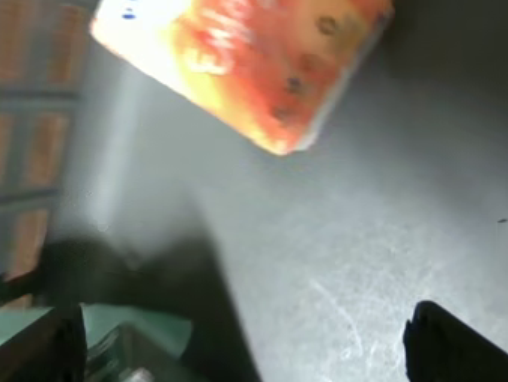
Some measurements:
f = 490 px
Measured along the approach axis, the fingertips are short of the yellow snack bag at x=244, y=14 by 2.6 inches.
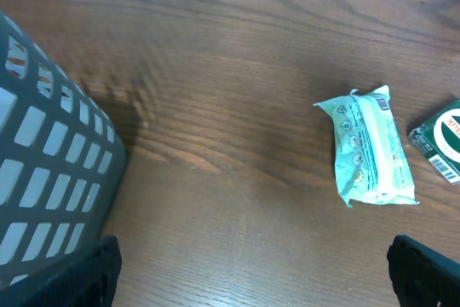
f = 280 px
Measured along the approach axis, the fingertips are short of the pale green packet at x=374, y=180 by 5.6 inches.
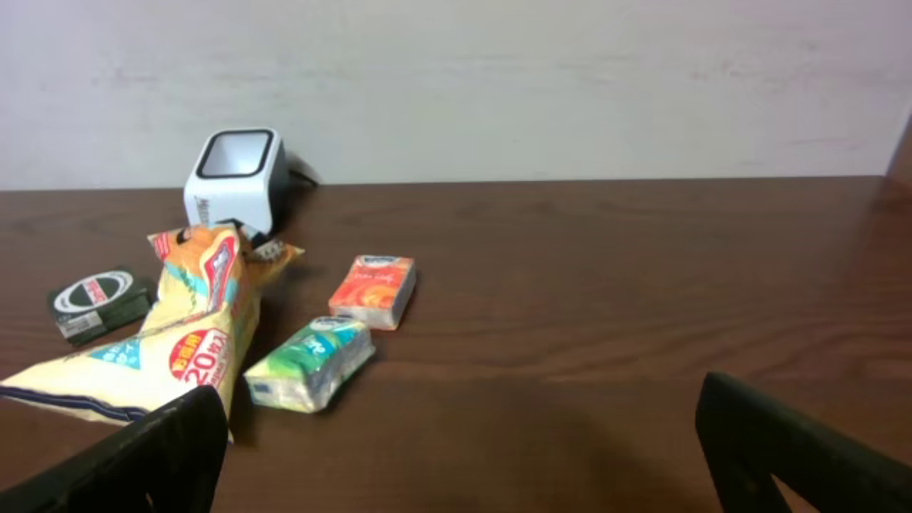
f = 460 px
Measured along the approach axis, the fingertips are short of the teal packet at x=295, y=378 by 5.9 inches.
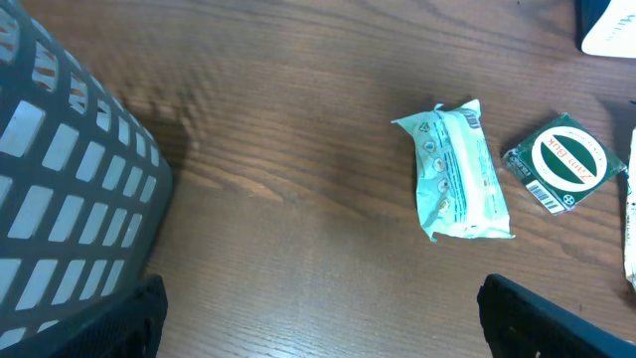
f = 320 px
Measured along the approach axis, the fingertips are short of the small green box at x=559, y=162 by 6.7 inches.
